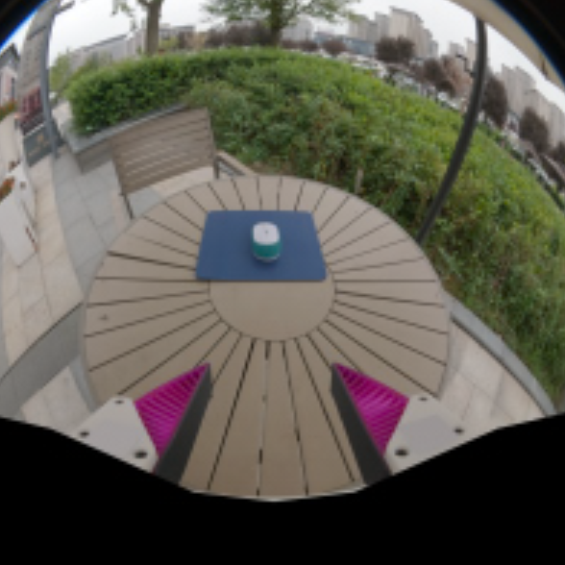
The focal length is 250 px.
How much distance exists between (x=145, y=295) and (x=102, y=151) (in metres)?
2.791

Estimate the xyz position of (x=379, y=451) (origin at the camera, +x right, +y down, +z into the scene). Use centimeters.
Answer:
(3.6, 6.2, 7.2)

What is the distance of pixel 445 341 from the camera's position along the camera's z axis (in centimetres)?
42.8

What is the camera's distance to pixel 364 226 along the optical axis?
60.9cm

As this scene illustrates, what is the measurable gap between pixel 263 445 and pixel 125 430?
294mm

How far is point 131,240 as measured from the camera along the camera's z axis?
50.4cm

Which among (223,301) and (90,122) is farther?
(90,122)

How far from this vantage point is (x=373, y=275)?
0.514 m

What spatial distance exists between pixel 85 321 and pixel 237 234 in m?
0.376

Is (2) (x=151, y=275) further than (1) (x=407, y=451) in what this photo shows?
Yes

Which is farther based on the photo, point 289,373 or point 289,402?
point 289,373

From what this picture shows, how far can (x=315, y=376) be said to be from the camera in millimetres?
378

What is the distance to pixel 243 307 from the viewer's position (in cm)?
44.0

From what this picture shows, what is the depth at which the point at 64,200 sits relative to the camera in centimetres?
170.3

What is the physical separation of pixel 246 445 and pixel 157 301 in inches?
11.55

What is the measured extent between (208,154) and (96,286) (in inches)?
32.33

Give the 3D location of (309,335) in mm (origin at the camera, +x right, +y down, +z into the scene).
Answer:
(47, 90, 419)

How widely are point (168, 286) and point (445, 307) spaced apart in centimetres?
58.6

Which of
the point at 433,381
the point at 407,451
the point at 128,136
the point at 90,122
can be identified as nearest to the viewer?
the point at 407,451

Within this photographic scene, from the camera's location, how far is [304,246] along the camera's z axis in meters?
0.536

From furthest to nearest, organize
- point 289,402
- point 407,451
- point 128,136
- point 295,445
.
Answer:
point 128,136 → point 289,402 → point 295,445 → point 407,451

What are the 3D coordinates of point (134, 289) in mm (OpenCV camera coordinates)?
(-287, 16, 430)

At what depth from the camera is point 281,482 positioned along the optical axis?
0.894 ft
